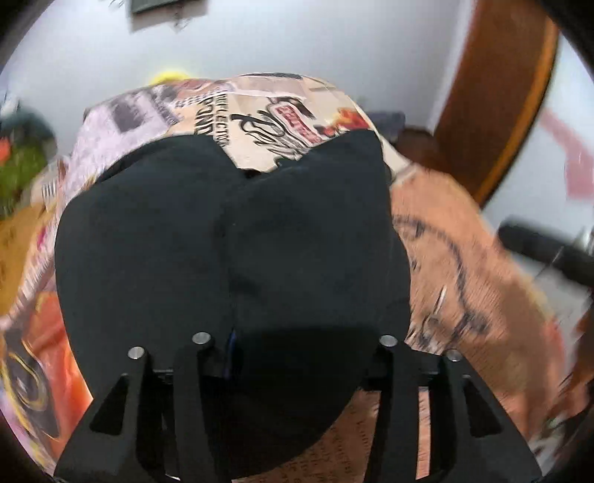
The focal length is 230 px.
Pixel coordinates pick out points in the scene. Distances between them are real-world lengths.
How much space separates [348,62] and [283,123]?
46.89 inches

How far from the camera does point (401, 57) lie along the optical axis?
1.139 meters

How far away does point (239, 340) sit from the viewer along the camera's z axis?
0.083 m

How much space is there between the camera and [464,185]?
4.507 feet

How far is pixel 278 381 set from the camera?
76mm

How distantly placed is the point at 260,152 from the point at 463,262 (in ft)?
0.992

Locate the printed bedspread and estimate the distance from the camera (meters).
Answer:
[464,259], 0.205 meters

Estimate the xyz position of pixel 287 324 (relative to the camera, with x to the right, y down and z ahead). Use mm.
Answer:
(-4, 33, 85)

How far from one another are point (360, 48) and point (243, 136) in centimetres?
134.3

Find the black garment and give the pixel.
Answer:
[259,241]

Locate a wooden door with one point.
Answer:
(493, 93)

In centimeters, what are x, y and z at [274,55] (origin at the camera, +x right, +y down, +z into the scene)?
(-13.5, -105.4, 98.3)

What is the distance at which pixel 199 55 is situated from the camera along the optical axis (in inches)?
32.70

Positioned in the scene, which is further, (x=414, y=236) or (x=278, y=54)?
(x=278, y=54)

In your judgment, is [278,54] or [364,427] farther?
[278,54]

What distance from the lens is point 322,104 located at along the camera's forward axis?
51.1 cm

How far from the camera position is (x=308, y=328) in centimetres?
8.4

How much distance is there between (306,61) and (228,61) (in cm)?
46.4

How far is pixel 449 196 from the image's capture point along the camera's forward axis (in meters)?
0.290

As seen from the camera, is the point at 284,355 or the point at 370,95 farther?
the point at 370,95
